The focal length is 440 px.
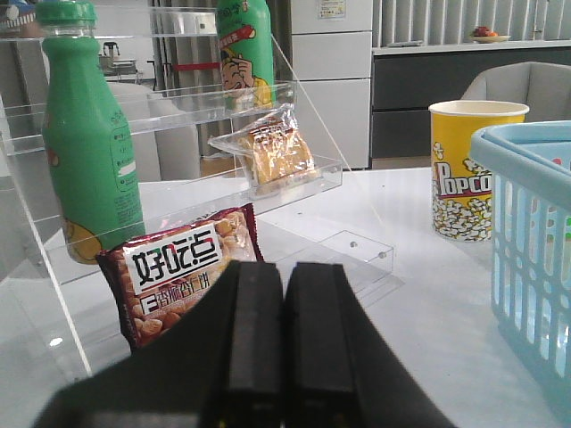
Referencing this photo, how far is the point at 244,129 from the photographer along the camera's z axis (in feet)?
1.679

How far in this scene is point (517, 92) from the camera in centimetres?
170.4

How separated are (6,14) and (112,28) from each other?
0.102 metres

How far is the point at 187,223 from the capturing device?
39.0 centimetres

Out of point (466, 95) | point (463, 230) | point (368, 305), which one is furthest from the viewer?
point (466, 95)

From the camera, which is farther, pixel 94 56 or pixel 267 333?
pixel 94 56

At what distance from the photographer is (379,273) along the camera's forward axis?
1.737 feet

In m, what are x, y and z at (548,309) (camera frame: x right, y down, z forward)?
(0.198, 0.087, 0.333)

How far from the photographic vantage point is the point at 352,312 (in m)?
0.090

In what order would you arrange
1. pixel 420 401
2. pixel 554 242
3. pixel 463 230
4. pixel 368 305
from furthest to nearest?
pixel 463 230 → pixel 368 305 → pixel 554 242 → pixel 420 401

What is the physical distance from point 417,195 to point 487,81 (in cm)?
119.0

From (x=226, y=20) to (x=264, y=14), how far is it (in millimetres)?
46

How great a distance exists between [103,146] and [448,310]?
363 millimetres

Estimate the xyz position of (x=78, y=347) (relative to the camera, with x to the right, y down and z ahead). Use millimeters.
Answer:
(-147, 109, 313)

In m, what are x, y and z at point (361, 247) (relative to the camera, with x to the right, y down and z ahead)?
(0.103, 0.072, 0.595)

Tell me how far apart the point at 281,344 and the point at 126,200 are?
12.34 inches

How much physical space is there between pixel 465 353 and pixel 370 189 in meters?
0.460

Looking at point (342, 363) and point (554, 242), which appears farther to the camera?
point (554, 242)

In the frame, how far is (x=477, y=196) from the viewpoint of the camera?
570 millimetres

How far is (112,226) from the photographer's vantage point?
36.2 cm

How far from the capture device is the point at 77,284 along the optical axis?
543 millimetres

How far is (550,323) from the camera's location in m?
0.321

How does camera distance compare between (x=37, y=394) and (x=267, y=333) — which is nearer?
(x=267, y=333)
